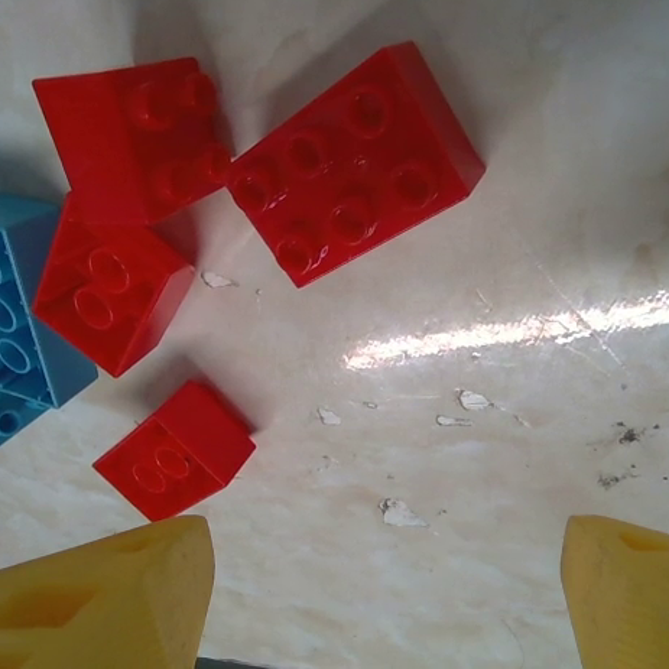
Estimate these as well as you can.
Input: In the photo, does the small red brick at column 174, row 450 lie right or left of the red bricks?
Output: left
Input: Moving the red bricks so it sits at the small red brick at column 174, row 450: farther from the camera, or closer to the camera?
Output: farther
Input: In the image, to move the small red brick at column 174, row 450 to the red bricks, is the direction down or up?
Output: up
